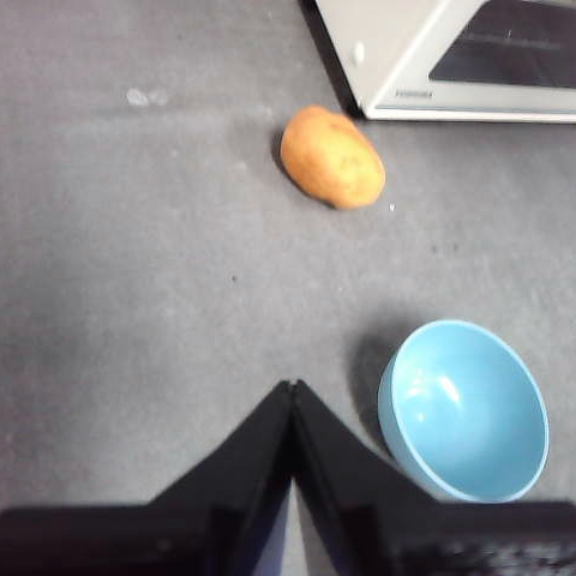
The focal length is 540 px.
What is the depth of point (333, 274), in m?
0.44
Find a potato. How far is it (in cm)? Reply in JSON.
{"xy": [331, 161], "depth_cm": 42.1}
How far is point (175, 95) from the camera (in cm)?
45.8
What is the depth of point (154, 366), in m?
0.35
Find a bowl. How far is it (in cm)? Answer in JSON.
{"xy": [462, 411], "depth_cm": 40.8}
